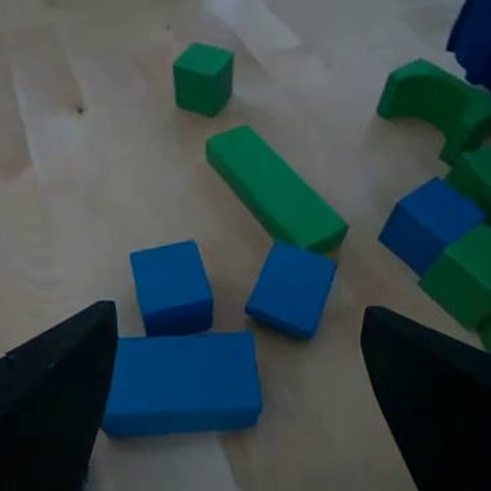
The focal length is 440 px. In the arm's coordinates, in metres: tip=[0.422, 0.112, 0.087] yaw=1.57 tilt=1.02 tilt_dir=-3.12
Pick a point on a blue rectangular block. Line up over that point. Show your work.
Blue rectangular block: pixel (186, 382)
Where the gripper would land: (235, 400)
Offset right in the picture ≈ -0.017 m
Offset up in the picture ≈ 0.007 m
Picture right, in the arm's axes = (cos(yaw), sin(yaw)) = (cos(1.57), sin(1.57)) = (0.001, 1.000)
Picture up, in the arm's axes = (-sin(yaw), cos(yaw)) = (-1.000, 0.001)
Move = offset right × picture right + offset up × picture up = -0.017 × (0.001, 1.000) + 0.007 × (-1.000, 0.001) = (-0.007, -0.017) m
Goal = tip + move = (0.422, 0.112) + (-0.007, -0.017) = (0.415, 0.095) m
Distance to move = √((-0.007)² + (-0.017)²) = 0.018 m
Lined up already (within 0.02 m)? 0.018 < 0.02, so yes
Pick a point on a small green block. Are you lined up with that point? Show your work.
Small green block: pixel (480, 272)
Where the gripper would land: (235, 400)
Offset right in the picture ≈ 0.107 m
Offset up in the picture ≈ 0.053 m
Picture right, in the arm's axes = (cos(yaw), sin(yaw)) = (cos(1.57), sin(1.57)) = (0.001, 1.000)
Picture up, in the arm's axes = (-sin(yaw), cos(yaw)) = (-1.000, 0.001)
Move = offset right × picture right + offset up × picture up = 0.107 × (0.001, 1.000) + 0.053 × (-1.000, 0.001) = (-0.053, 0.107) m
Goal = tip + move = (0.422, 0.112) + (-0.053, 0.107) = (0.369, 0.219) m
Distance to move = √((-0.053)² + 0.107²) = 0.119 m
Lined up (within 0.02 m)? 0.119 ≥ 0.02, so no
